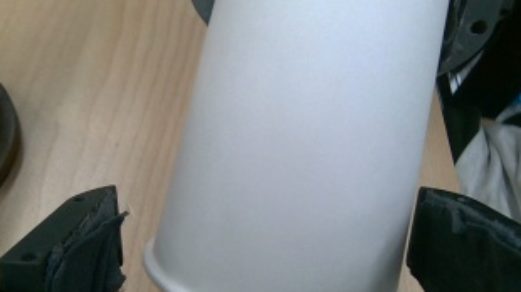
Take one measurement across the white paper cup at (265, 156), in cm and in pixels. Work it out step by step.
Actual span ≈ 5.0 cm
Edges: (182, 144), (417, 178)
Apparent span = √((417 - 182)² + (178 - 144)²) = 237 px
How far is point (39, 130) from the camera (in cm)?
19.7
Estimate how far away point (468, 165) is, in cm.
26.8
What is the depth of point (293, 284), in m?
0.07
